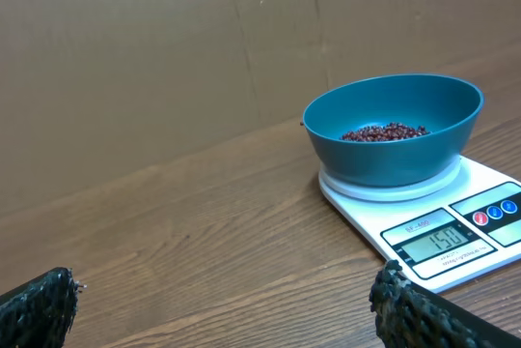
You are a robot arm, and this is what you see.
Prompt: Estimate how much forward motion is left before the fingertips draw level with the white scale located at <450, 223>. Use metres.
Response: 0.159 m along the approach axis.

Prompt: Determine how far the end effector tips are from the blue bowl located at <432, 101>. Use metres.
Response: Something like 0.368 m.

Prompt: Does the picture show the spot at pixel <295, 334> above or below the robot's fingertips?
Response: In the picture, the spot at pixel <295, 334> is below the robot's fingertips.

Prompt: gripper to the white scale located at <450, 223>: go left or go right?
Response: Right, judging by the image.

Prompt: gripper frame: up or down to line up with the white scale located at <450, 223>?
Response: Move the gripper down.

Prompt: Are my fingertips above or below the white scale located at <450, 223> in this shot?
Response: In the shot, the fingertips are below the white scale located at <450, 223>.

